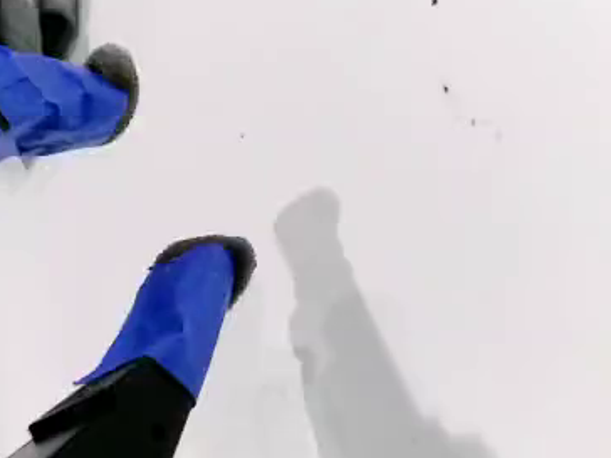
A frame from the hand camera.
### Is the spot at x=178, y=109 nearer to the camera than the spot at x=573, y=27, or the other way round?
A. the spot at x=573, y=27
B. the spot at x=178, y=109
A. the spot at x=573, y=27

### If I'm looking through this camera, how far away is the spot at x=301, y=0?
A. 13.3in
B. 6.1in
C. 63.5in
D. 29.1in
B. 6.1in

### Give me the direct distance from the spot at x=292, y=222 to the spot at x=390, y=359.
A. 2.4in
B. 0.8in
C. 1.4in
D. 0.4in
C. 1.4in

### Which one is closer up, the spot at x=292, y=222 or the spot at x=427, y=121?
A. the spot at x=292, y=222
B. the spot at x=427, y=121
B. the spot at x=427, y=121

